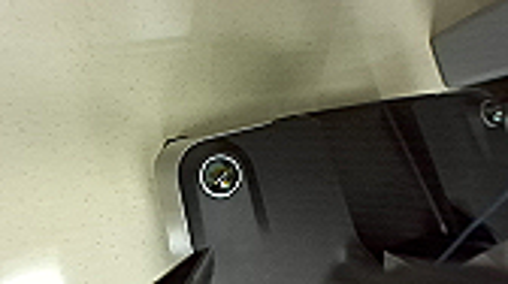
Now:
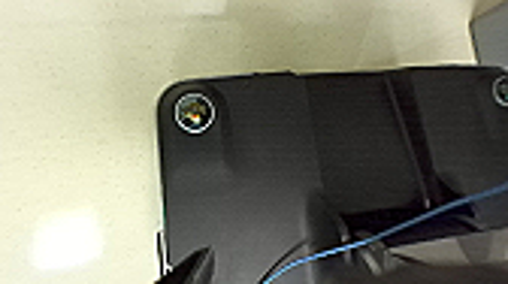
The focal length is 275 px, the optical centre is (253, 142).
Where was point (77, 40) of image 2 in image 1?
[47, 86]
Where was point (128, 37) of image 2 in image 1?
[107, 78]
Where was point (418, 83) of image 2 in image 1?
[420, 113]
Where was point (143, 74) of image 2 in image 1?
[128, 117]
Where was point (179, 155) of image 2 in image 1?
[209, 223]
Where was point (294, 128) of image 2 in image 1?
[320, 175]
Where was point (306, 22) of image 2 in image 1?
[290, 49]
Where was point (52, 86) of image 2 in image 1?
[22, 141]
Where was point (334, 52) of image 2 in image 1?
[318, 77]
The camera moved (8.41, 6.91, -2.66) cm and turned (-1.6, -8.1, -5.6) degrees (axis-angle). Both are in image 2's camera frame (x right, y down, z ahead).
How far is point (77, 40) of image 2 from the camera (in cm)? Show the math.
Same point in image 1: (47, 86)
Lens distortion: small
Without the rotation = (47, 86) rotated by (1.6, 8.1, 5.6) degrees = (107, 67)
Parallax in x = 107 − 77 = 30 px
Pixels from centre = 107 − 253 = -146 px
Depth = (focal length × move right − pixels from centre × move ahead) / parallax = (275 × 8.41 − (-146) × (-2.66)) / 30 = (2312.75 − 388.36) / 30 = 1924.39 / 30 = 64.1 cm
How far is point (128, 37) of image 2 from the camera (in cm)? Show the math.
Same point in image 1: (107, 78)
Lens distortion: small
Without the rotation = (107, 78) rotated by (1.6, 8.1, 5.6) degrees = (159, 63)
Parallax in x = 159 − 128 = 31 px
Pixels from centre = 159 − 253 = -94 px
Depth = (focal length × move right − pixels from centre × move ahead) / parallax = (275 × 8.41 − (-94) × (-2.66)) / 31 = (2312.75 − 250.04) / 31 = 2062.71 / 31 = 66.5 cm
